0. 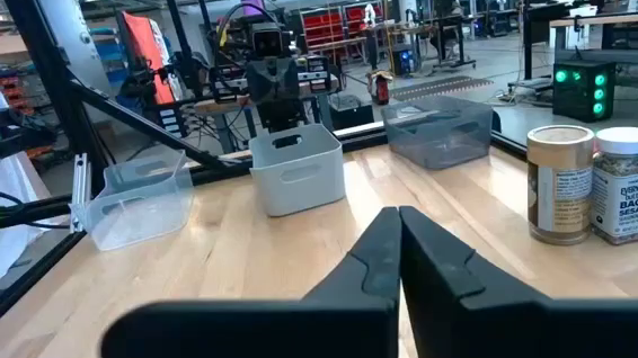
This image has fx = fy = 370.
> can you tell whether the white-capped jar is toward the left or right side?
right
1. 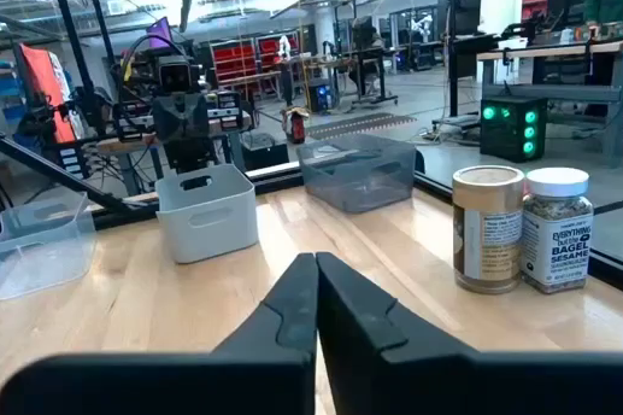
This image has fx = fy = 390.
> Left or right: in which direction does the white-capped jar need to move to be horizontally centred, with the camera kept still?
left
